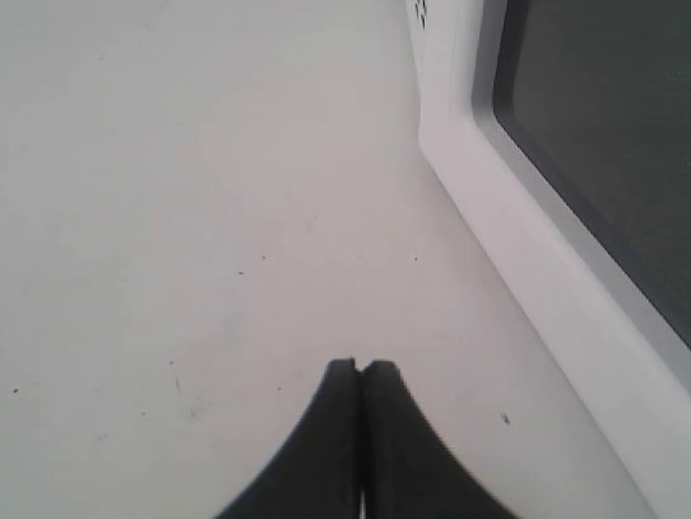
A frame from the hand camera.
Which one is more distant from the lens: the spot at pixel <281, 417> or the white tabletop @ <140, 216>? Tell me briefly. Answer: That's the white tabletop @ <140, 216>.
Taking 100cm as the threshold, is the spot at pixel <175, 111> beyond it from the camera? Answer: no
What's the distance from my viewpoint to the spot at pixel <669, 415>? (Unit: centimeters) Tell me briefly. Answer: The spot at pixel <669, 415> sits about 19.5cm away.
Camera-to-spot at pixel <32, 10> range? (Unit: centimeters) Tell me briefly. Answer: 56.8cm.
